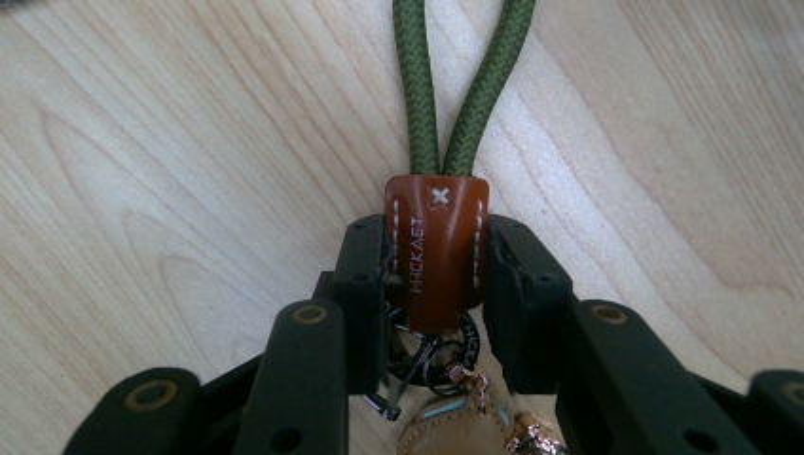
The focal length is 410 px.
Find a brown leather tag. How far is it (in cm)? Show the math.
Location: (437, 203)
Edge pixels: (437, 177), (437, 332)
Apparent size = 332 - 177 = 155 px
Real size ~ 3.3 cm
Distance from the camera = focal length * real size / apparent size = 410 * 3.3 / 155 = 8.7 cm
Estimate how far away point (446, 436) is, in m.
0.114
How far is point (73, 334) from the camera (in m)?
0.114
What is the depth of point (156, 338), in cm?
11.4
